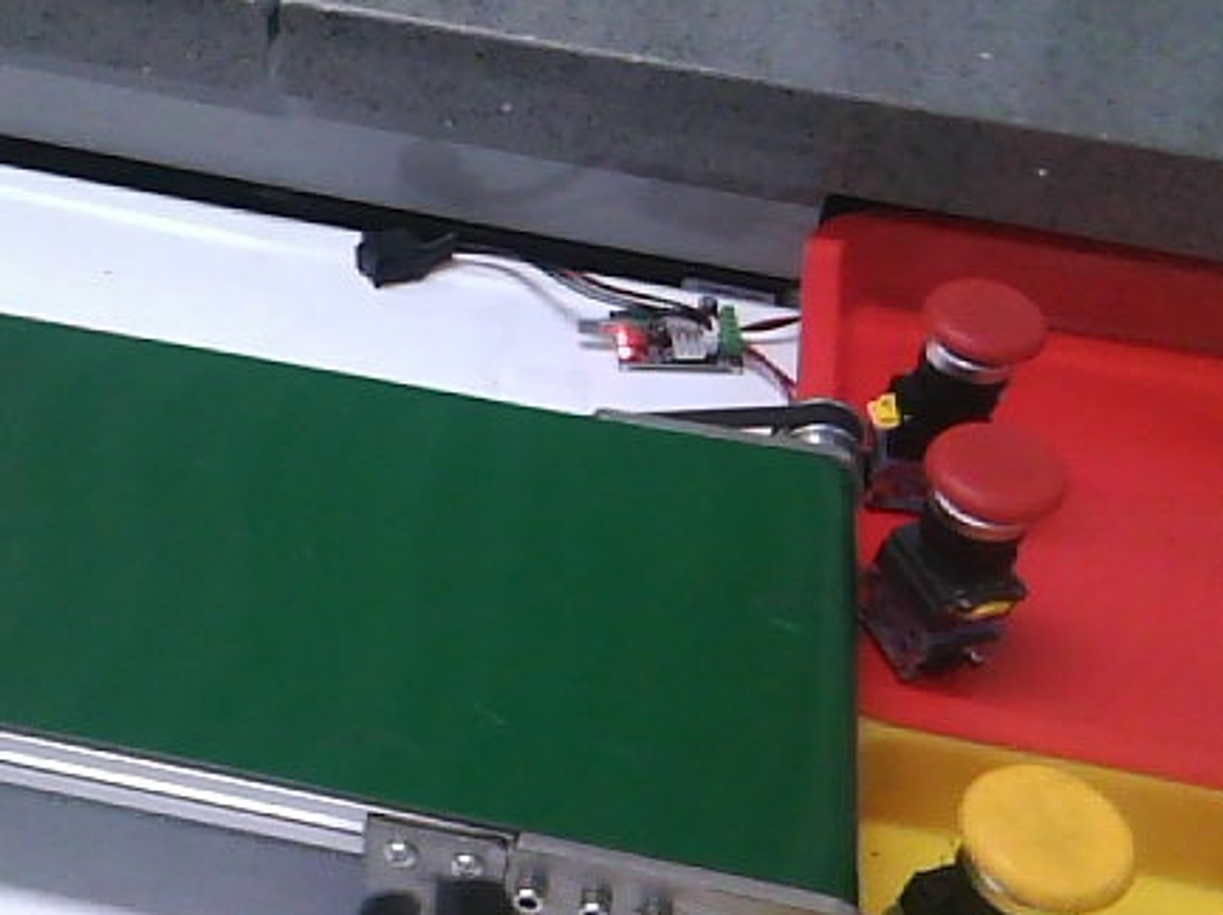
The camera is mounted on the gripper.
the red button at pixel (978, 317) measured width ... 36 mm
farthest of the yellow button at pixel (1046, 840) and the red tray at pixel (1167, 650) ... the red tray
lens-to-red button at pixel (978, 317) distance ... 428 mm
